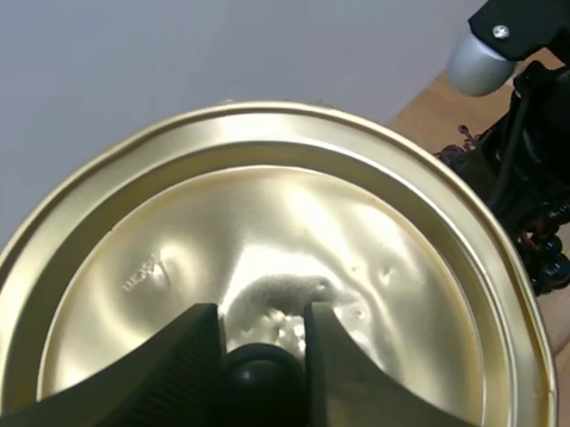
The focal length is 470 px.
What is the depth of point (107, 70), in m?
0.31
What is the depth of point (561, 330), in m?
0.37
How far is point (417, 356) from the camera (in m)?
0.14
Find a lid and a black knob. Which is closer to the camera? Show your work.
Lid: pixel (256, 209), depth: about 14.9 cm
Black knob: pixel (259, 415), depth: about 10.9 cm
Comparison: 10.9 < 14.9
Closer: black knob
